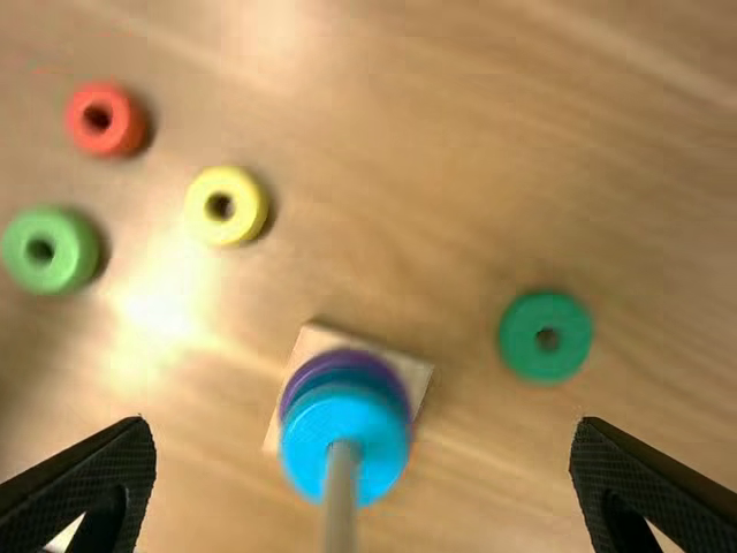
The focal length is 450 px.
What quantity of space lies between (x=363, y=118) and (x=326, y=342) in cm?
14.0

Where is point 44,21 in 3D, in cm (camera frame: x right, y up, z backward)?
(-19.4, 15.8, -27.1)

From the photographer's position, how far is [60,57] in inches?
10.76

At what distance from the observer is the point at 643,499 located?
7.1 centimetres

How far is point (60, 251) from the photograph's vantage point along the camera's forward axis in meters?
0.27

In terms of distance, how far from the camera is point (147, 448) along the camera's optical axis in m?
0.09

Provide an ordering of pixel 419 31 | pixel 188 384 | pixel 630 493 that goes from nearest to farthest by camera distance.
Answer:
pixel 630 493 < pixel 419 31 < pixel 188 384

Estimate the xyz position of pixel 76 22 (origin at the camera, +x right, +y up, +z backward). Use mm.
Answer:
(-174, 157, -271)

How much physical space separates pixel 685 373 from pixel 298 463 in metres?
0.26

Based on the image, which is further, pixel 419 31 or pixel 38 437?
pixel 38 437

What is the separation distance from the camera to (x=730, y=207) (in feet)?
0.93

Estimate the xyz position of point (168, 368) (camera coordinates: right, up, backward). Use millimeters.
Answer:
(-126, -59, -293)

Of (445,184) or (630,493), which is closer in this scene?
(630,493)

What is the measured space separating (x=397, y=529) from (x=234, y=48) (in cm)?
33.1

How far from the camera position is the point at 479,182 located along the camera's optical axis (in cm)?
28.1

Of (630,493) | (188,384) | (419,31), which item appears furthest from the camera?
(188,384)

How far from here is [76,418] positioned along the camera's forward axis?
29.6 centimetres

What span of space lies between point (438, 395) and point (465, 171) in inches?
5.76

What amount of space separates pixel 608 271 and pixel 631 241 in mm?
24

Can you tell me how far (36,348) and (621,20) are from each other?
0.43 meters

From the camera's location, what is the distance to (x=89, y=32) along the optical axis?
0.27 m

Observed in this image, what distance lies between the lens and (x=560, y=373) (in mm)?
273
